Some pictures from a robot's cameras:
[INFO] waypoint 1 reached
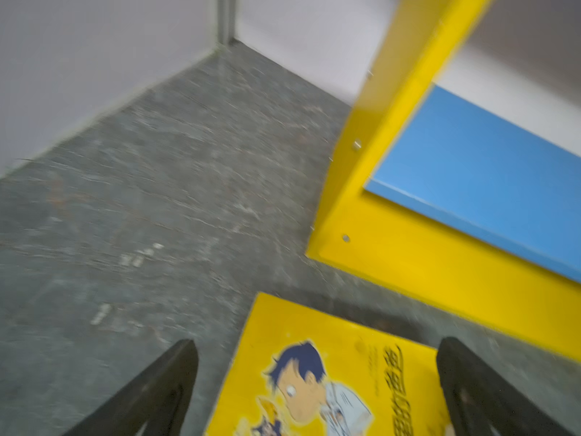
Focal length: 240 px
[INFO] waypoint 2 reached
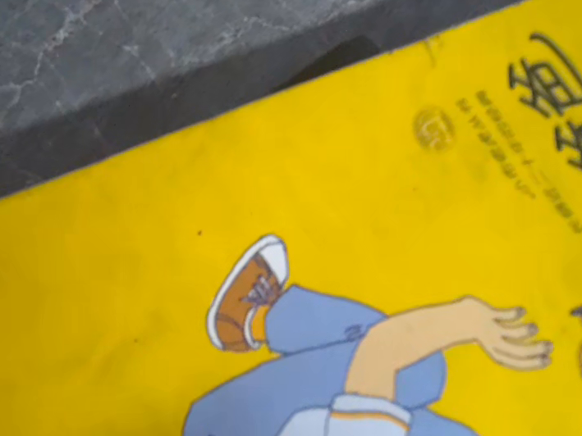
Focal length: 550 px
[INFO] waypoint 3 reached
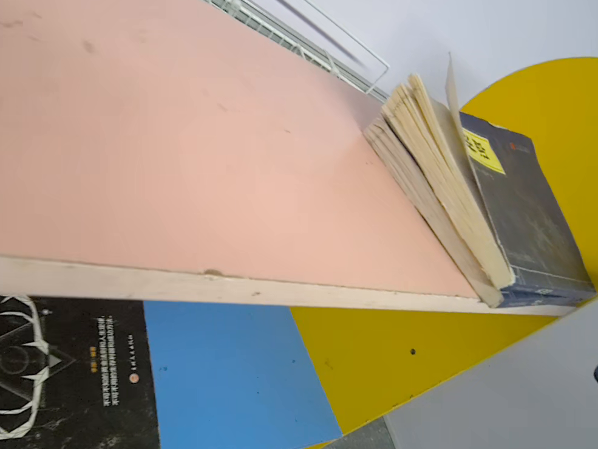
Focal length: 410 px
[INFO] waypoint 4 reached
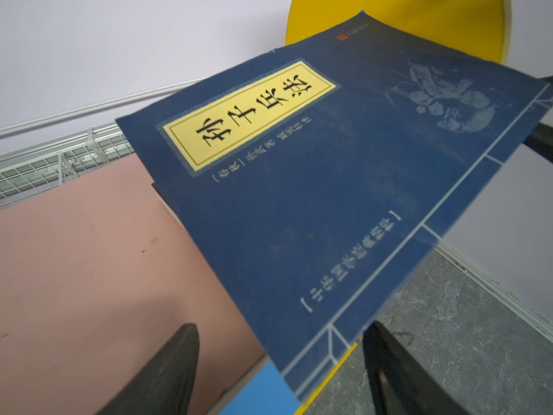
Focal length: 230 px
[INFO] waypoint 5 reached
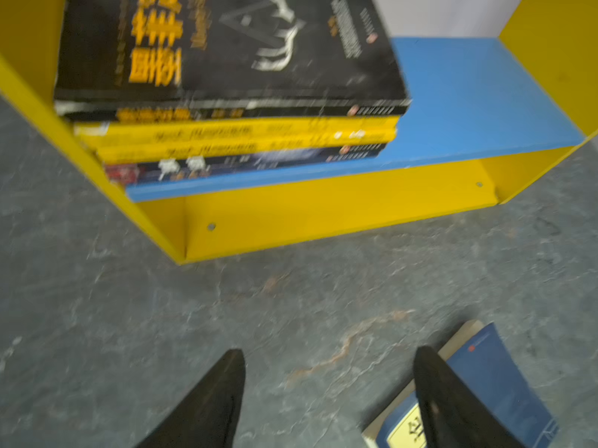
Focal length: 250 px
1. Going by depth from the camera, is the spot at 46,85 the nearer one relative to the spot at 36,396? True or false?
true
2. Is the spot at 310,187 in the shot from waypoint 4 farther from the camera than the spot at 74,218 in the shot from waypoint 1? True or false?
false
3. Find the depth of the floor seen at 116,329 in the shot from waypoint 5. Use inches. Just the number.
11.7
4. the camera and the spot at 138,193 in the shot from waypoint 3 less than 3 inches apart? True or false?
false
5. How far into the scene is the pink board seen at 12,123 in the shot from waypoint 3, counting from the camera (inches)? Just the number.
3.7
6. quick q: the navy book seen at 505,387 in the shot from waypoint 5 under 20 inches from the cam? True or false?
true
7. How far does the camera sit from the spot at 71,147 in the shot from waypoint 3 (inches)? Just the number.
4.1
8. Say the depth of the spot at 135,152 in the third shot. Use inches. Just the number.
4.8
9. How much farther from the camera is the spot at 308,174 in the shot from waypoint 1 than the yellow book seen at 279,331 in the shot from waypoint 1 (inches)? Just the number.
5.5
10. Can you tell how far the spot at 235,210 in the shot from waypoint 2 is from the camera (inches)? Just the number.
4.3
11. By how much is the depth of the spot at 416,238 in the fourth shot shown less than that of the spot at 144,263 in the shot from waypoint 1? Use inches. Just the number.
6.6
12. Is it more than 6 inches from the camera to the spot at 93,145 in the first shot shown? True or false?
true
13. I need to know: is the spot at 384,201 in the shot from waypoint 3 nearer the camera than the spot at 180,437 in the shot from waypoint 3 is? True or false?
true
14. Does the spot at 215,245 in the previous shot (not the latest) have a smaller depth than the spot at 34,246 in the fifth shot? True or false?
true
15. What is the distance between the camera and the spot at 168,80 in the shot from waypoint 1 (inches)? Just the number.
15.9
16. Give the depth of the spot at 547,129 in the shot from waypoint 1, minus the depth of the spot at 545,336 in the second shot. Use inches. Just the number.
10.6
